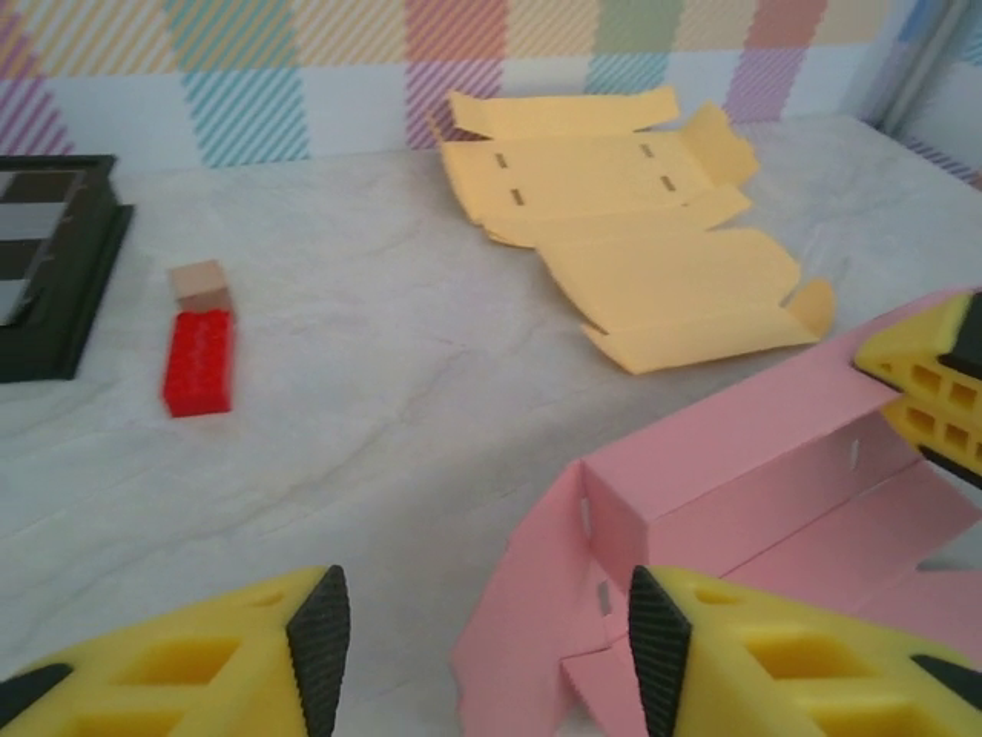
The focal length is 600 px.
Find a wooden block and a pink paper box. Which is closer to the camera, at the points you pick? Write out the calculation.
Wooden block: pixel (200, 284), depth ≈ 35.3 cm
Pink paper box: pixel (778, 487), depth ≈ 25.9 cm
Depths: 25.9 < 35.3
Closer: pink paper box
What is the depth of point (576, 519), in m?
0.220
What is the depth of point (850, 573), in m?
0.270
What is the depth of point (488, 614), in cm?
18.6
